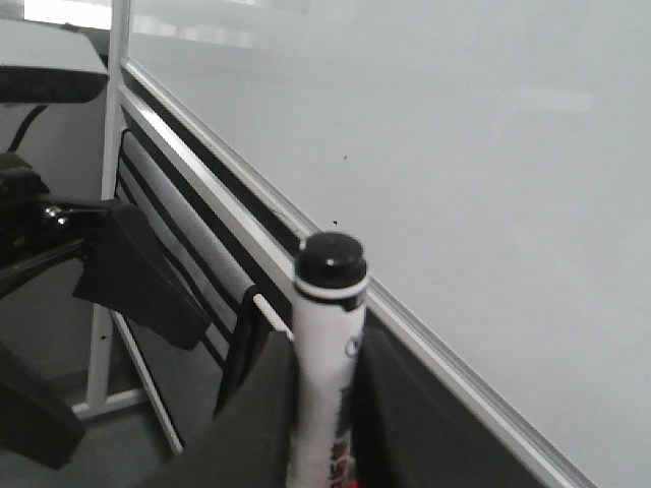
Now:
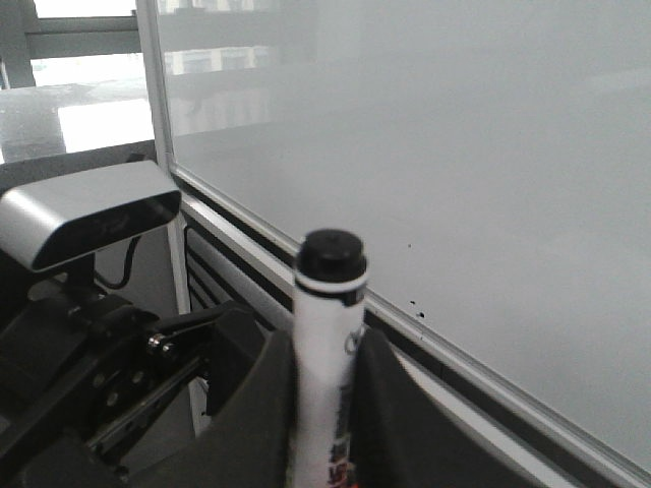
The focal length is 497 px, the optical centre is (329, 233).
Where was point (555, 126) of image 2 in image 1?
[520, 28]
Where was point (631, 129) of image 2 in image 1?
[596, 34]
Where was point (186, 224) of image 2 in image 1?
[126, 126]
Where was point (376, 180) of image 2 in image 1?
[327, 85]
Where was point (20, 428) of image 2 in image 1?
out of view
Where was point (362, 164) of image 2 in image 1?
[316, 65]
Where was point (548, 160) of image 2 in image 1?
[505, 66]
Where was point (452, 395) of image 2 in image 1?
hidden
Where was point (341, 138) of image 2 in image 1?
[300, 35]
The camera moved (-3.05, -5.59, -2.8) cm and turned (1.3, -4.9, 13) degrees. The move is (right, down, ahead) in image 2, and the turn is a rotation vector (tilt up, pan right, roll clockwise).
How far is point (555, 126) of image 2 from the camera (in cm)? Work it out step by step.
Same point in image 1: (520, 28)
Lens distortion: small
Corrected for the turn = (520, 28) rotated by (-1.3, 4.9, -13) degrees = (516, -9)
Shift in y = -9 - 126 = -135 px
Pixels from centre = -9 - 233 = -242 px
Depth = (focal length * move down - pixels from centre * move ahead) / shift = (497 * (-5.59) - (-242) * (-2.8)) / (-135) = (-2778.23 - 677.6) / (-135) = -3455.83 / (-135) = 25.6 cm
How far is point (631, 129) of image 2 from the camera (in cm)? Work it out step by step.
Same point in image 1: (596, 34)
Lens distortion: small
Corrected for the turn = (596, 34) rotated by (-1.3, 4.9, -13) degrees = (596, -24)
Shift in y = -24 - 129 = -153 px
Pixels from centre = -24 - 233 = -257 px
Depth = (focal length * move down - pixels from centre * move ahead) / shift = (497 * (-5.59) - (-257) * (-2.8)) / (-153) = (-2778.23 - 719.6) / (-153) = -3497.83 / (-153) = 22.9 cm
